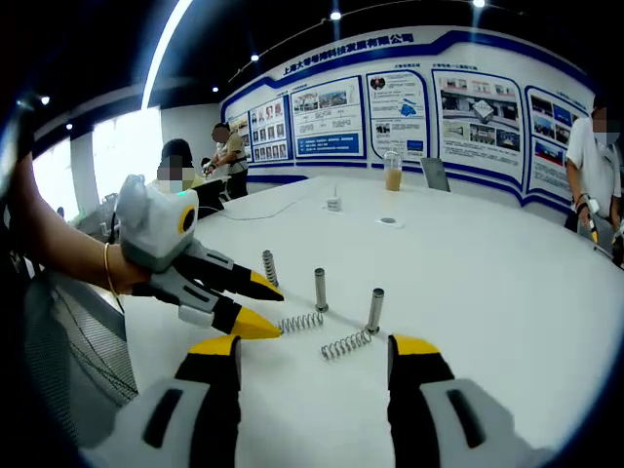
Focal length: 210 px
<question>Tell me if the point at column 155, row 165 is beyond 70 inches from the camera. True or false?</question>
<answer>true</answer>
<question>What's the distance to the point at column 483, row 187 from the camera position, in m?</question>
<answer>About 1.458 metres from the camera.</answer>
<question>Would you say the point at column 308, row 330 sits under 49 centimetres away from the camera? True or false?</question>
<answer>true</answer>
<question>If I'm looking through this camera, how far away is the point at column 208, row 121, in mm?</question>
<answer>It's roughly 3722 millimetres from the lens.</answer>
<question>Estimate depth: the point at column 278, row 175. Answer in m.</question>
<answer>Roughly 3.369 metres from the viewpoint.</answer>
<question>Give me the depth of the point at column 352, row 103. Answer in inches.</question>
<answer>79.0 inches, roughly.</answer>
